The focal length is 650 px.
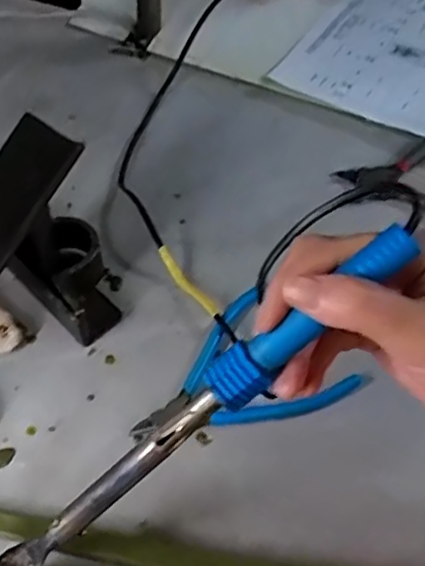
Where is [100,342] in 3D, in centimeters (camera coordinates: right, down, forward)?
(-8.2, 4.3, 47.2)

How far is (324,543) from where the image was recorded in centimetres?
39.0

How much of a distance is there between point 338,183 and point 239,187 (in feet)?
0.272

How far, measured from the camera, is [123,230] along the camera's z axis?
1.718ft

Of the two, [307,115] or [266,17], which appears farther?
[266,17]

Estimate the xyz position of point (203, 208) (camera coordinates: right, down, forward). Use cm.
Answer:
(-0.8, -6.2, 55.5)

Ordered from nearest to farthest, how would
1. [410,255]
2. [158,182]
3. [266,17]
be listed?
[410,255], [158,182], [266,17]

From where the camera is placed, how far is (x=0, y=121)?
62.1 centimetres

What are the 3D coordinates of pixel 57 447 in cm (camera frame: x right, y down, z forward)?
(-10.2, 10.9, 42.1)

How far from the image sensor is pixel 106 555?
36.2 centimetres

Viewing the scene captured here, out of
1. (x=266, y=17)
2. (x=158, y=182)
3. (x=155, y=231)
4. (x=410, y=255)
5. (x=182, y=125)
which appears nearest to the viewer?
(x=410, y=255)

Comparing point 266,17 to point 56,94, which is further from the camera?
point 266,17

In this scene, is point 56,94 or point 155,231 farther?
point 56,94

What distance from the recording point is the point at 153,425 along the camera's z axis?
424mm

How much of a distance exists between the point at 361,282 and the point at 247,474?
0.602 feet

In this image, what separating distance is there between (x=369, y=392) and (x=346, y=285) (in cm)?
17.5

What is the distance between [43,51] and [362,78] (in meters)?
0.317

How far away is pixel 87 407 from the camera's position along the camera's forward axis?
43.9 cm

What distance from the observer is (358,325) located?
10.88 inches

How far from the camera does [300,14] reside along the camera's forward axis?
700 mm

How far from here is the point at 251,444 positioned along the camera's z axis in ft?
1.380

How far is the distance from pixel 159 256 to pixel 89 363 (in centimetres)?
10.0

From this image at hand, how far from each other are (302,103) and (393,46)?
124mm
